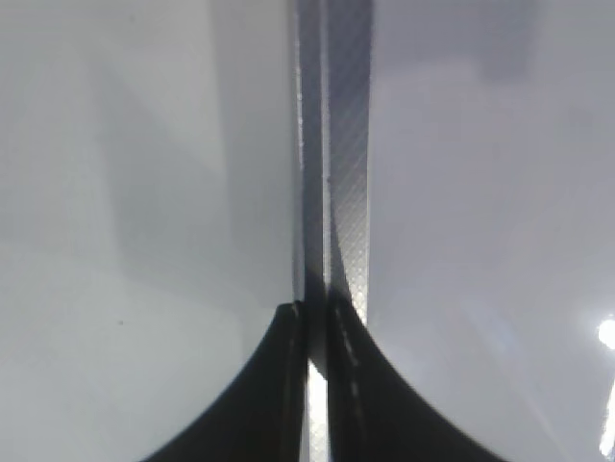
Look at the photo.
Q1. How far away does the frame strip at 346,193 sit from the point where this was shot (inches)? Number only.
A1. 5

